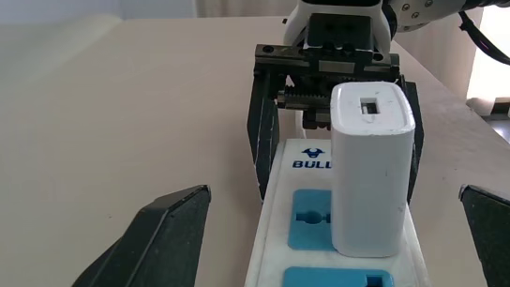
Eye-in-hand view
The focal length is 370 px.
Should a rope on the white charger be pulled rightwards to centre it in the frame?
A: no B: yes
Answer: A
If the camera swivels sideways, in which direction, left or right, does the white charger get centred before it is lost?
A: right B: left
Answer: A
